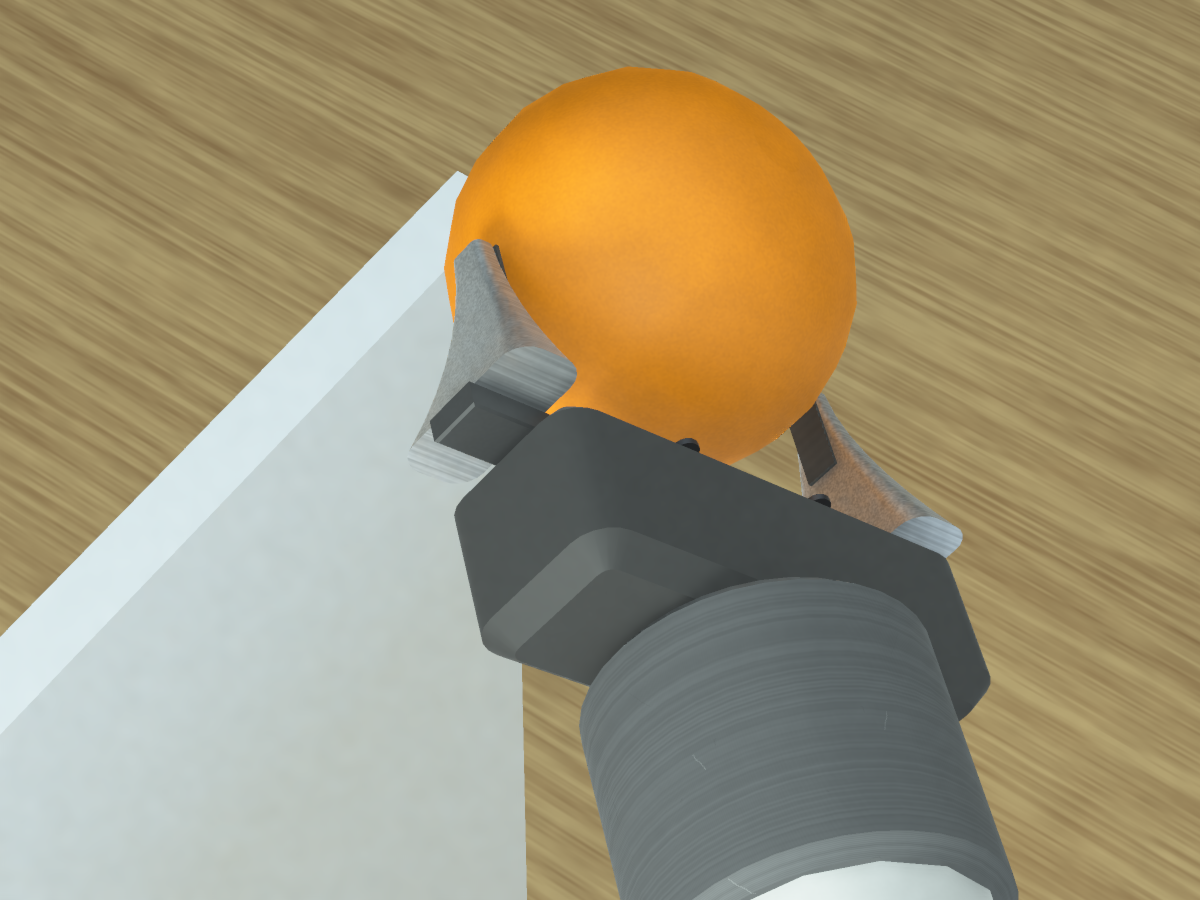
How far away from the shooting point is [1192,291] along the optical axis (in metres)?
1.842

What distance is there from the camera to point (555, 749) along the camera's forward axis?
1637mm

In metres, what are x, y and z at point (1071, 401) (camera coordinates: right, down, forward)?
(0.295, -0.030, 1.788)

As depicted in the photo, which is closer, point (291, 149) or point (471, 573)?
point (471, 573)

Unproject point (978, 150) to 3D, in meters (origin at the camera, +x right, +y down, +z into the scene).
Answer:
(0.253, -0.200, 1.912)

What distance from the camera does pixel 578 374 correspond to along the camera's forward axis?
0.542 metres

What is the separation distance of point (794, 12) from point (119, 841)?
1260 mm

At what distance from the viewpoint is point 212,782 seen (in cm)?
86.5

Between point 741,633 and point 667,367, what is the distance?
0.076 metres

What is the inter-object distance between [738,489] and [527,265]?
0.063 metres

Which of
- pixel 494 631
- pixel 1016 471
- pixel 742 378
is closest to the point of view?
pixel 494 631

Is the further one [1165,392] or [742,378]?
[1165,392]

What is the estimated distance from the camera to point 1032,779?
1.629 metres

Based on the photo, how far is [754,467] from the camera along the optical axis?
69.13 inches

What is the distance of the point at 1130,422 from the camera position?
1.779m

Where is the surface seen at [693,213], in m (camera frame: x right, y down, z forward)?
(0.018, -0.044, 0.536)

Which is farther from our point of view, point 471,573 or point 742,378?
point 742,378

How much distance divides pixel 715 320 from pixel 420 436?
63 millimetres

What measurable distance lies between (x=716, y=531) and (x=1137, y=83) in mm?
1514

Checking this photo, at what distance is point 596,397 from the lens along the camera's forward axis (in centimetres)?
54.4

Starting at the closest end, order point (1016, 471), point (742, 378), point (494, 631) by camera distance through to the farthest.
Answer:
1. point (494, 631)
2. point (742, 378)
3. point (1016, 471)

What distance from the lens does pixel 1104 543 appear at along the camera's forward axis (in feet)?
5.661

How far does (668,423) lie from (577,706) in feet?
3.669
